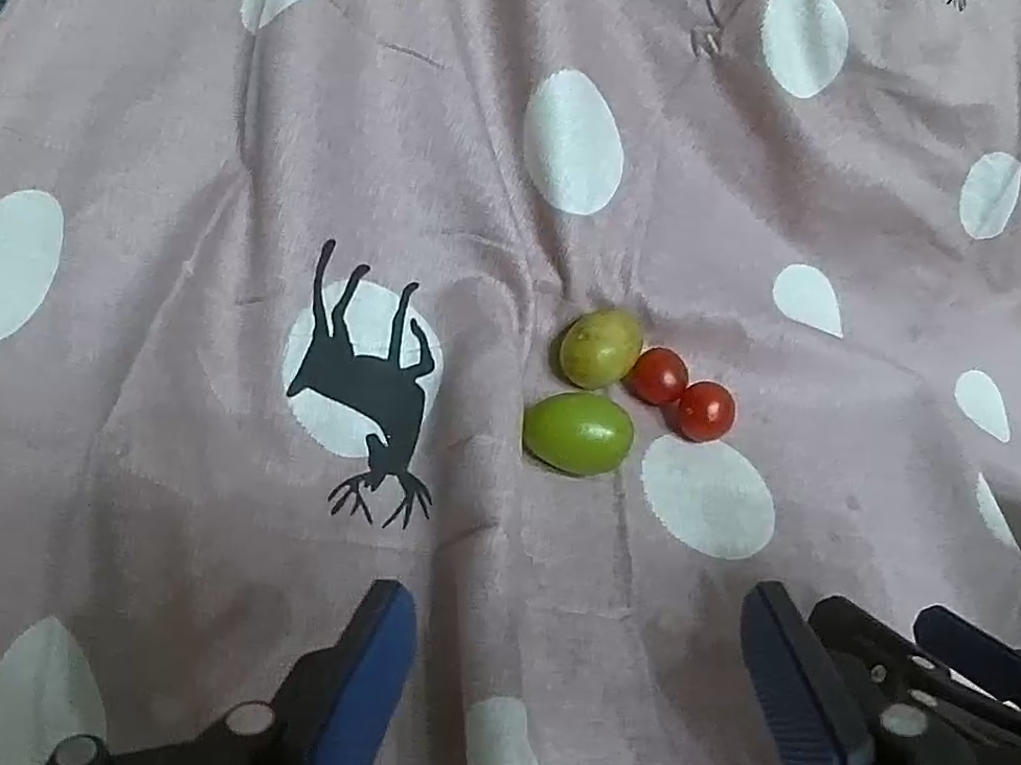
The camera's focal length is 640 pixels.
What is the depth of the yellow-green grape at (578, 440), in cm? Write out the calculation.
True span ≈ 3.3 cm
Edges: (578, 392), (578, 474)
Span in the image = 474 - 392 = 82 px
Depth = focal length * true span / span in the image = 640 * 3.3 / 82 = 25.8 cm
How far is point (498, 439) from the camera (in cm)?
21.6
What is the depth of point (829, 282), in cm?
40.8
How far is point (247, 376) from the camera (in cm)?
20.9
